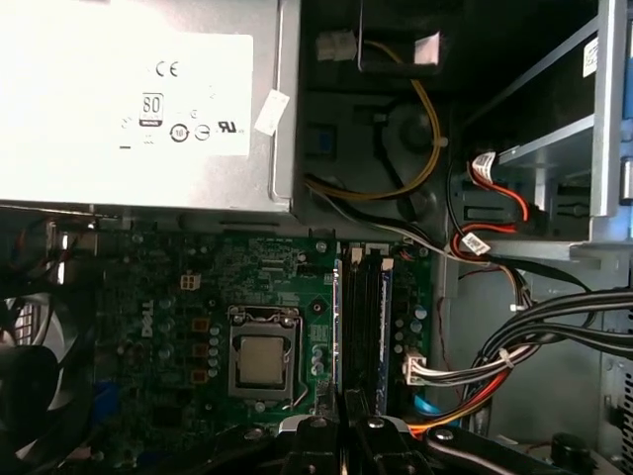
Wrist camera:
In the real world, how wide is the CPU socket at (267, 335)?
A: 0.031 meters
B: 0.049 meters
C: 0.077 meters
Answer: B
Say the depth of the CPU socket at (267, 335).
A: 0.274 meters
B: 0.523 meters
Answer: A
